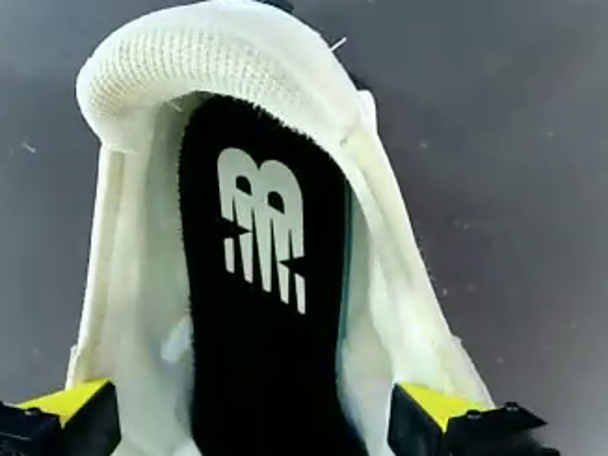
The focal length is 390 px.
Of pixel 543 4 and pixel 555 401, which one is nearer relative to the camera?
pixel 543 4

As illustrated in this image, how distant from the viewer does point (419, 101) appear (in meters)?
0.168

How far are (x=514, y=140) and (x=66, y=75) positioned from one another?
227 millimetres

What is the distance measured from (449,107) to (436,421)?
139 millimetres

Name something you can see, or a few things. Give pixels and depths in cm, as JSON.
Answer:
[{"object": "black insole", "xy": [261, 324], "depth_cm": 12.9}]

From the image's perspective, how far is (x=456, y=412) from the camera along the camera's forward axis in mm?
80

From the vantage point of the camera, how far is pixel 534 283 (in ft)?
0.593

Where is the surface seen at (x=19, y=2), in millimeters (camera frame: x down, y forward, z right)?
(-135, 156, -160)

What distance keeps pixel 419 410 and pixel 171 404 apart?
0.257 feet

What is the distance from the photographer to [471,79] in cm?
16.7

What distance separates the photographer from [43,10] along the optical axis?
0.158 m

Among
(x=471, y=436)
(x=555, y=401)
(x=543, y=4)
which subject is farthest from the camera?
(x=555, y=401)

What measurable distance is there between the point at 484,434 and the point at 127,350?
0.312 ft

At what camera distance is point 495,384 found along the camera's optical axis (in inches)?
7.42

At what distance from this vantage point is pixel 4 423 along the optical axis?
5.8 centimetres

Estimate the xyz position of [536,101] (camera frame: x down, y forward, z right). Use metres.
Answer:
(-0.064, 0.168, 0.120)

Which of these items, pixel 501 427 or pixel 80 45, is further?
pixel 80 45

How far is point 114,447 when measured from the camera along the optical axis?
91 millimetres
